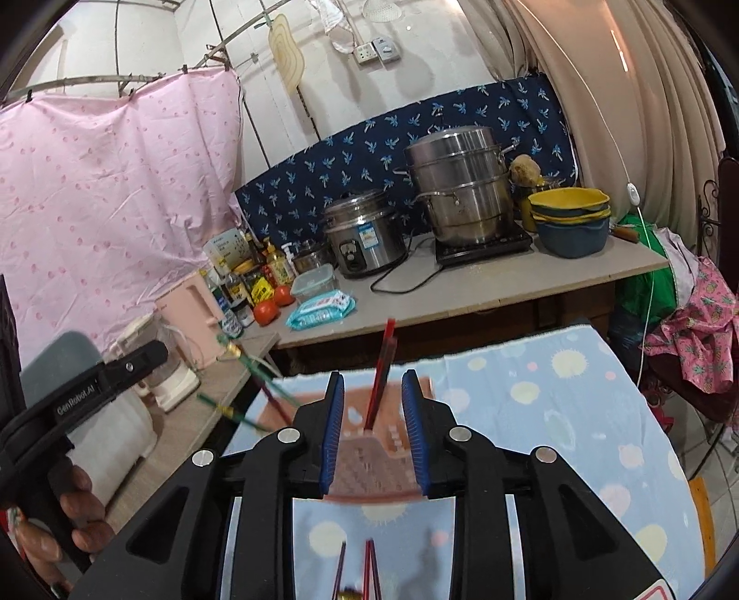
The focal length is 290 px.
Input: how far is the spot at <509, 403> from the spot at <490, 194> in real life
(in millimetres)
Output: 551
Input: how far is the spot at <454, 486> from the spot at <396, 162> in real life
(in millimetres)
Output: 1105
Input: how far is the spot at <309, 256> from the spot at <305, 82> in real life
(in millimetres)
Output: 816
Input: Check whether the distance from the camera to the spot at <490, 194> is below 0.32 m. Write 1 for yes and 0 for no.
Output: 0
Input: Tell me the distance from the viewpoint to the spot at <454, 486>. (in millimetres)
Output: 62
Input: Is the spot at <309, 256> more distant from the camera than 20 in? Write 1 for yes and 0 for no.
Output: 1
